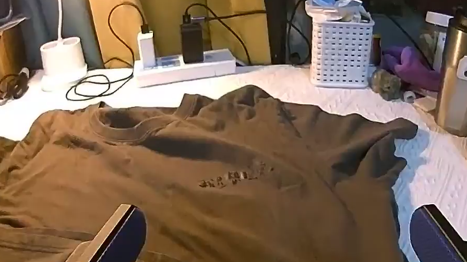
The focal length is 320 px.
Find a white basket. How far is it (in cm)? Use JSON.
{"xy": [339, 43], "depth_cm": 50.3}
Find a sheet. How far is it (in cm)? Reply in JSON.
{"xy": [441, 173], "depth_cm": 34.6}
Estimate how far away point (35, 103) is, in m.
0.464
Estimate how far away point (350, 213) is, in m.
0.290
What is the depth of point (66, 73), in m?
0.545
